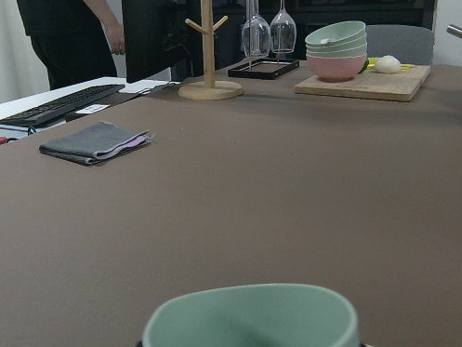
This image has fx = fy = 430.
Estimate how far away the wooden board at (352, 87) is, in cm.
90.1
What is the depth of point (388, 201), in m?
0.456
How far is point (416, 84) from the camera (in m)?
0.901
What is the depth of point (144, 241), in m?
0.403
